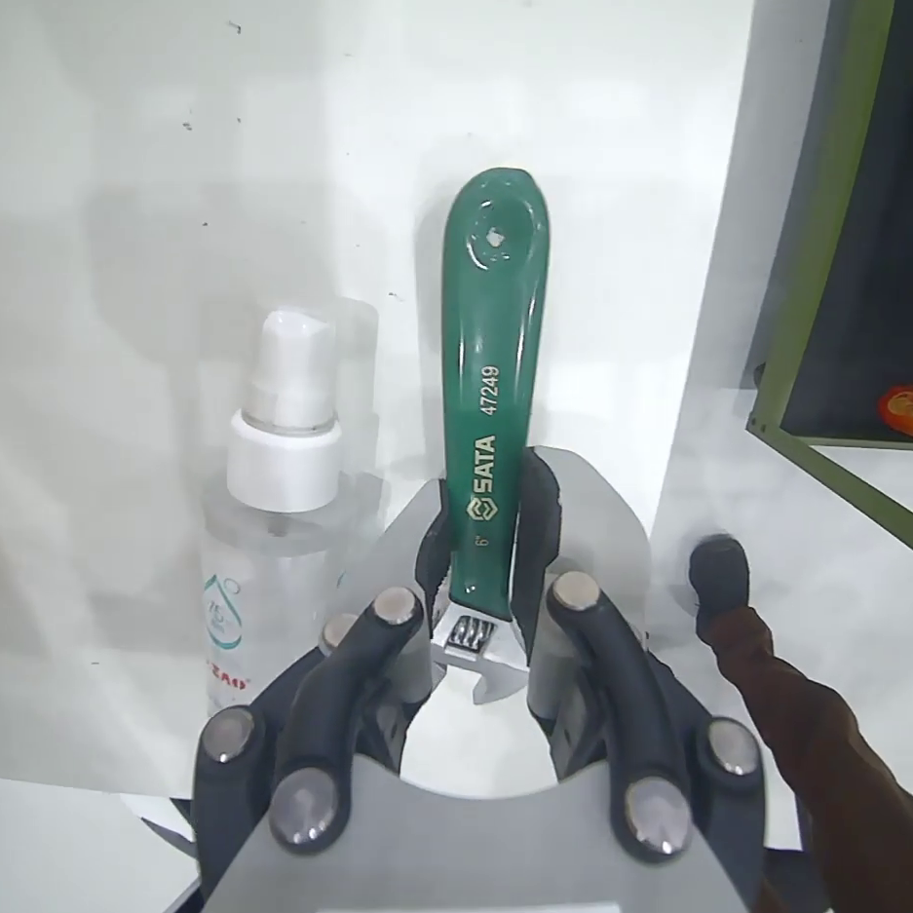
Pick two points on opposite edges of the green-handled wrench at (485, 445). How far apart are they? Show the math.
Real size ~ 12.1 cm
Edges: (474, 669), (500, 168)
Apparent size = sqrt((500 - 474)**2 + (669 - 168)**2) = 502 px
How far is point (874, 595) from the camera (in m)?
0.959
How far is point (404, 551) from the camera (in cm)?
10.2
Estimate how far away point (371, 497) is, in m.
0.144
